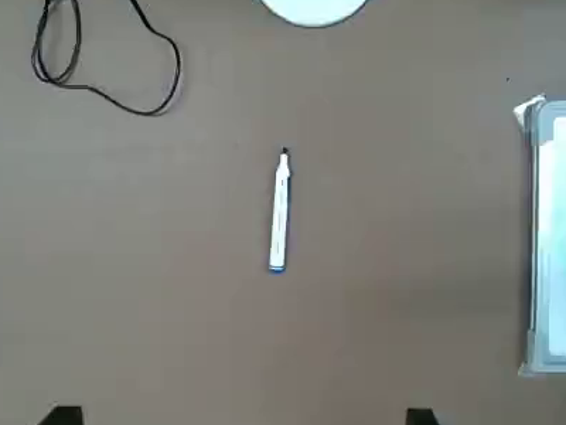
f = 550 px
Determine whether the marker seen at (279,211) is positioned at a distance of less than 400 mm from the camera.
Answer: No.
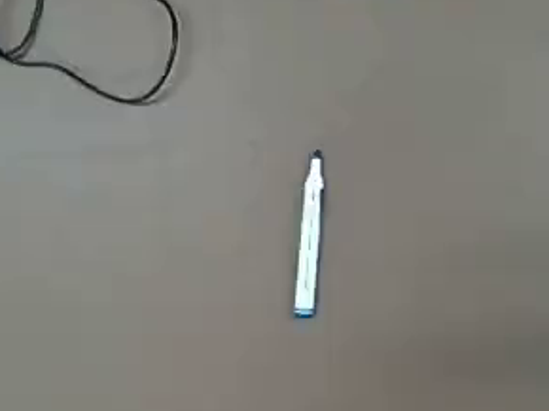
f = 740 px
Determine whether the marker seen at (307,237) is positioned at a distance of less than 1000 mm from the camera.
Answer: Yes.
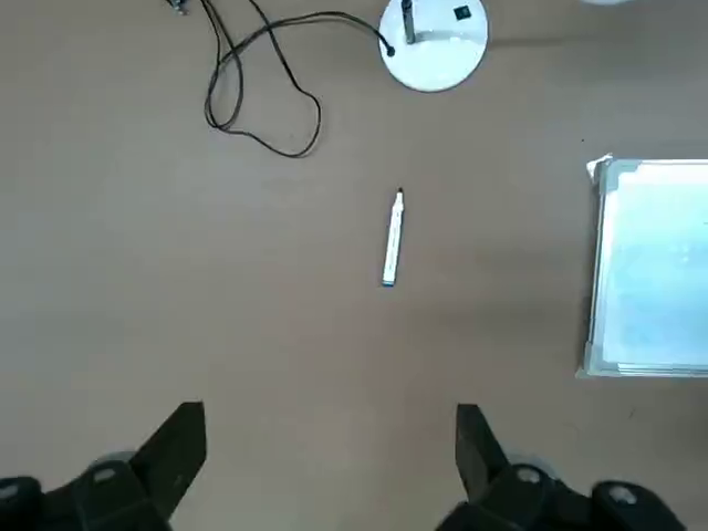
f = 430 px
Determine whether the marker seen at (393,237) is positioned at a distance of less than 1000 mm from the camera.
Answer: Yes.
